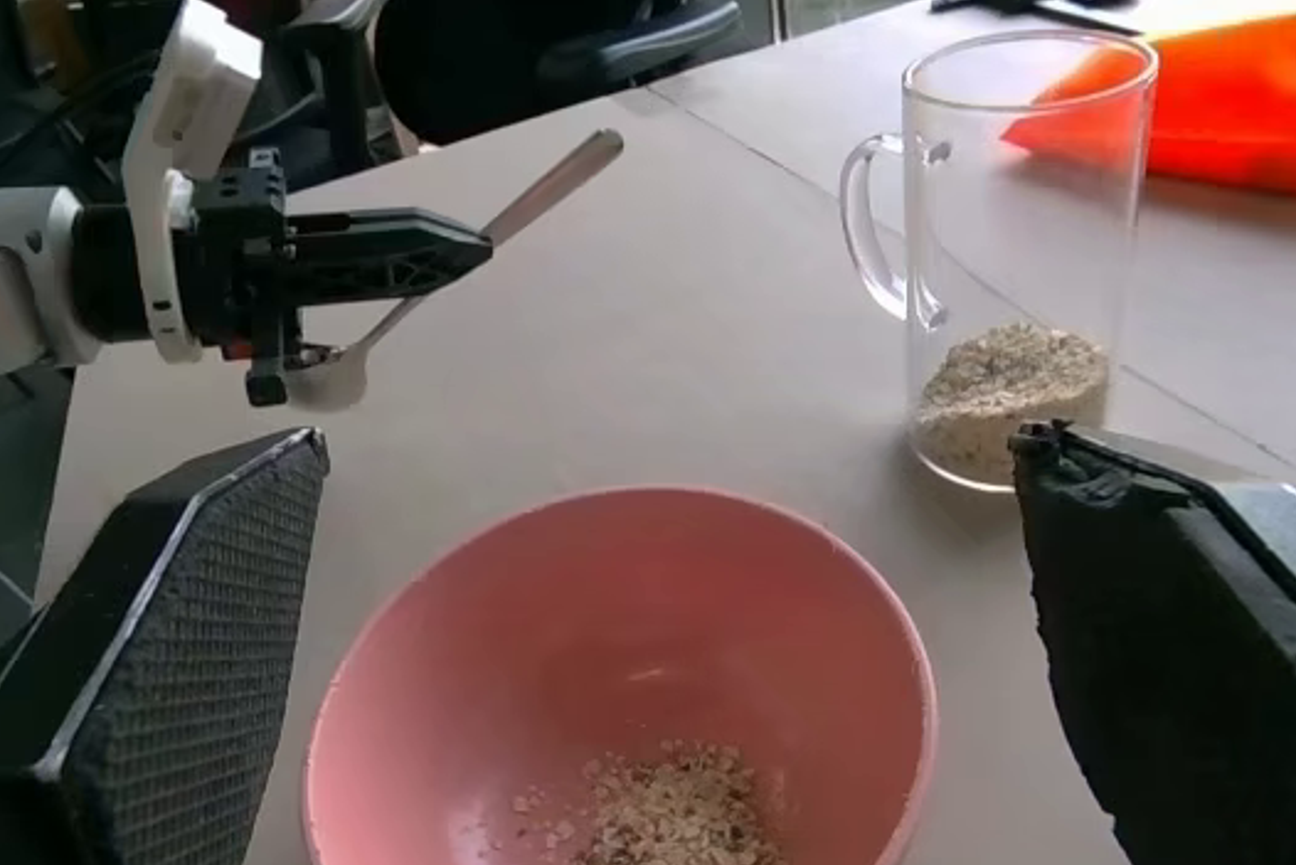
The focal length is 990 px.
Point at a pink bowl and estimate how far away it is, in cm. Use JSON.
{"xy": [528, 674], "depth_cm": 24.8}
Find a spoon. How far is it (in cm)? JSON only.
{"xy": [331, 385], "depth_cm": 35.2}
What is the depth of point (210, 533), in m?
0.074
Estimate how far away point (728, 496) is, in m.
0.244
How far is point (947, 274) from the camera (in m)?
0.293
